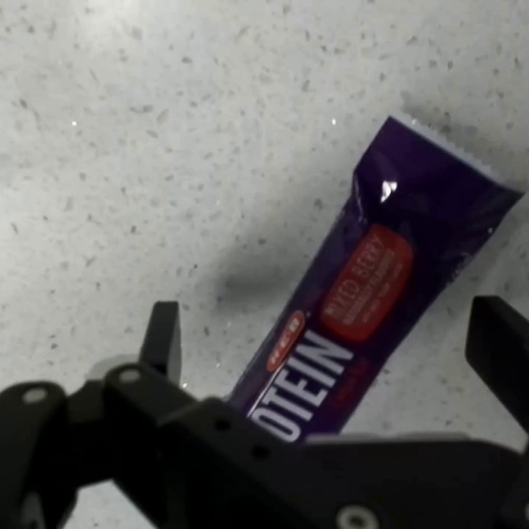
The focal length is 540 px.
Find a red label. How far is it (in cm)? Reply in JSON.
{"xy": [366, 289], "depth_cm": 16.4}
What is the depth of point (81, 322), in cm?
18.7
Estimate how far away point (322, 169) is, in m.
0.172
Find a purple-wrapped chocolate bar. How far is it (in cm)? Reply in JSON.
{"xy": [425, 208], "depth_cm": 16.0}
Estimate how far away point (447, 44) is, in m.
0.162
